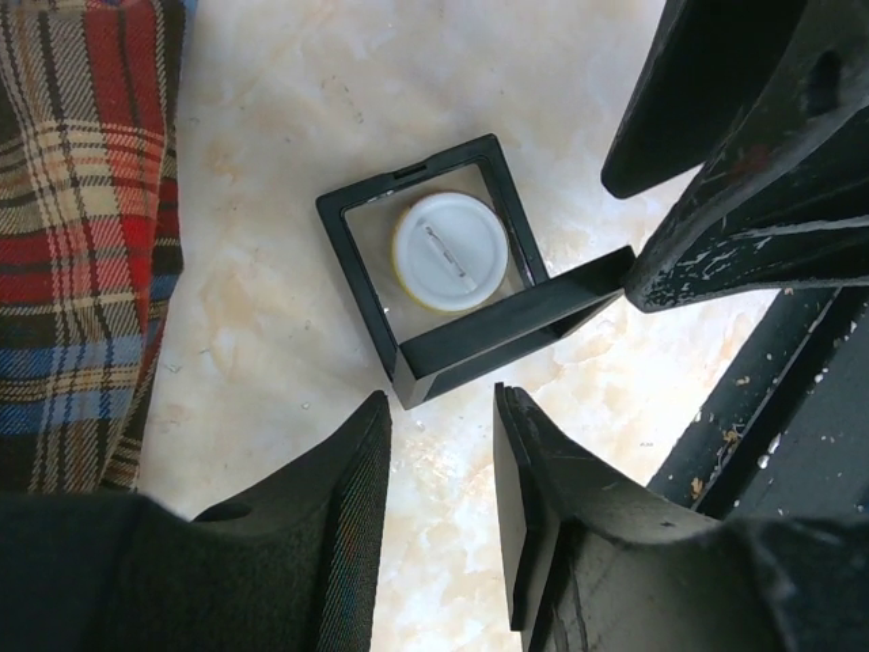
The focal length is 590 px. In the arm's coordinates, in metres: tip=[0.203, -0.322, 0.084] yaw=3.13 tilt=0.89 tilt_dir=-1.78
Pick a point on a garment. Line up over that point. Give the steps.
Garment: at (25, 254)
Going straight down, the gripper lands at: (429, 392)
Gap right in the image ≈ -0.105 m
Gap up in the image ≈ 0.038 m
Image right, in the arm's axes = (cos(yaw), sin(yaw)) = (cos(3.13), sin(3.13)) = (-1.000, 0.012)
Image up, in the arm's axes = (-sin(yaw), cos(yaw)) = (-0.012, -1.000)
Move = gap right × image right + gap up × image up = -0.105 × (-1.000, 0.012) + 0.038 × (-0.012, -1.000) = (0.105, -0.039) m
Goal = tip + move = (0.203, -0.322) + (0.105, -0.039) = (0.308, -0.361) m
Distance to move = √(0.105² + (-0.039)²) = 0.112 m
Lined up before the move (within 0.02 m)? 0.112 ≥ 0.02, so no
